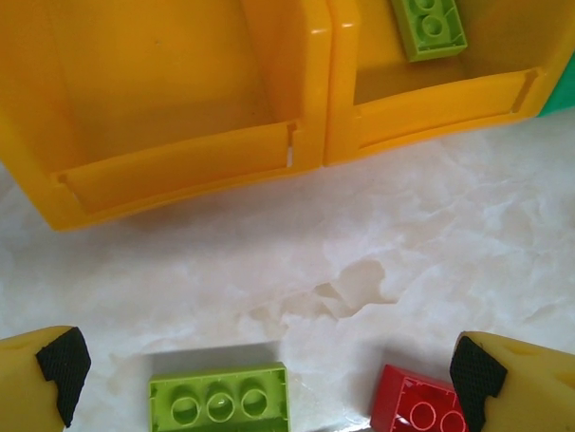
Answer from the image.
Would sliding the lime three-stud brick seen at column 218, row 401 a little leftward in the image bring it nearer to the red brick seen at column 421, row 412?
a: yes b: no
b
Suppose the picture is mirrored left-to-right. Is the red brick seen at column 421, row 412 then to the right or left of the lime three-stud brick seen at column 218, row 401?
a: right b: left
b
